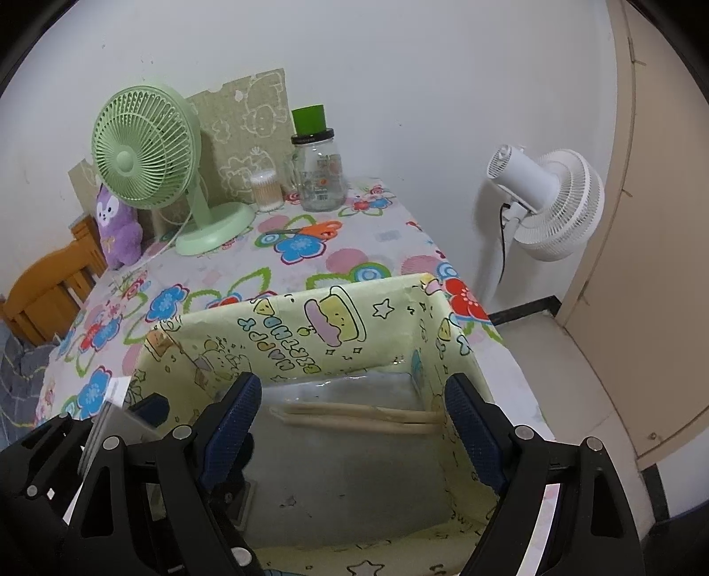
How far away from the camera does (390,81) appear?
0.420 meters

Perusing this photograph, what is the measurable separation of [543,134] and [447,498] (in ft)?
2.777

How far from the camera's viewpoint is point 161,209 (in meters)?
0.501

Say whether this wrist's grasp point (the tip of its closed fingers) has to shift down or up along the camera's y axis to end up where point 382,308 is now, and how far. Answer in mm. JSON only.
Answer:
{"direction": "up", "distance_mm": 33}

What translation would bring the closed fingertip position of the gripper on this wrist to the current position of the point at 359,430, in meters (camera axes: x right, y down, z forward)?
(0.004, 0.055, 0.053)

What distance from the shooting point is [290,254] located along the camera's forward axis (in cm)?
37.2

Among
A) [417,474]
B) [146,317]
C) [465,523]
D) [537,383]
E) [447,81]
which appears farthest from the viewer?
[537,383]

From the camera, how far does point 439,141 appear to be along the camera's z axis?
52.6cm

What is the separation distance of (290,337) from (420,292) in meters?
0.088

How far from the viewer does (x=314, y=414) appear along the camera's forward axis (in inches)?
7.69

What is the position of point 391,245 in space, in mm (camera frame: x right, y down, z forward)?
(53, -78, 360)

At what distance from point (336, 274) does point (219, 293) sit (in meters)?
0.160

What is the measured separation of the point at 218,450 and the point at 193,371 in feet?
0.452

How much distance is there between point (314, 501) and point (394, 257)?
0.284 metres

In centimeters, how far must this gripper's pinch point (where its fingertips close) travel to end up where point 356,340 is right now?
5.3

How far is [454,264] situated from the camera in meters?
0.792

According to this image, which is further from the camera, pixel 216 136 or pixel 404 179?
pixel 404 179

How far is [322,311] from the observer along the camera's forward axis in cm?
16.4

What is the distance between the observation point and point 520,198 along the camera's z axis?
482mm

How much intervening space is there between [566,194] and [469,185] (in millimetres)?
268

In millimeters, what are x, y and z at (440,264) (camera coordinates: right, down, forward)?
(109, -48, 323)

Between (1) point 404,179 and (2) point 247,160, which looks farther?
(1) point 404,179

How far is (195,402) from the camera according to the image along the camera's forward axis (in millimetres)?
176

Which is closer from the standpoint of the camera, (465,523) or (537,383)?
(465,523)

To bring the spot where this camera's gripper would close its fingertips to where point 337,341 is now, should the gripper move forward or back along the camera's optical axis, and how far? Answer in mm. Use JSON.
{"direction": "forward", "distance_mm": 51}

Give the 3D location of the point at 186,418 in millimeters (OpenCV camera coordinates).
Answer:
(-120, 83, 159)

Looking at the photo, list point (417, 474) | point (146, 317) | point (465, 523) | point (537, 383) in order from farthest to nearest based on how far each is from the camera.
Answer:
point (537, 383) → point (146, 317) → point (417, 474) → point (465, 523)
